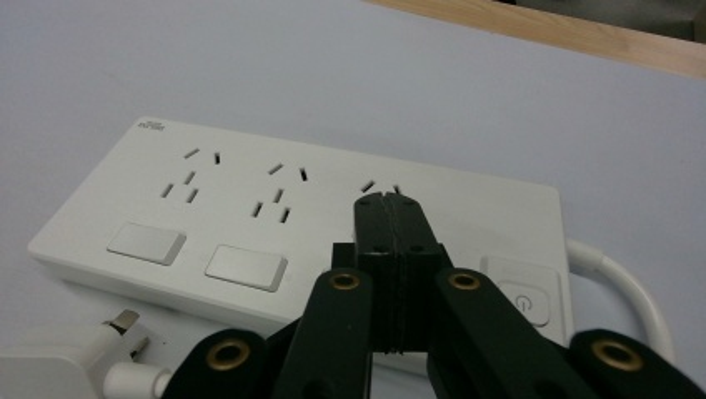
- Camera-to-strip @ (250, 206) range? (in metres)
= 0.156
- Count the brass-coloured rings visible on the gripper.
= There are four brass-coloured rings visible on the gripper.
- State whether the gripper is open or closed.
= The gripper is closed.
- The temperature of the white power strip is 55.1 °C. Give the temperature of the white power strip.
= The temperature of the white power strip is 55.1 °C.
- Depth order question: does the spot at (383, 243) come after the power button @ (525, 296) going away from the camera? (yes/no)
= No
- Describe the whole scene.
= A white power strip with sockets and switches lies on a pale surface, with a white cable coming out of its right end. A black gripper reaches in from the bottom of the view, in front of the strip. A white plug with metal prongs is at the lower left, and a wood-coloured edge runs across the upper right.
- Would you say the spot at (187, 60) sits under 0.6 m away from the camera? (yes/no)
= Yes
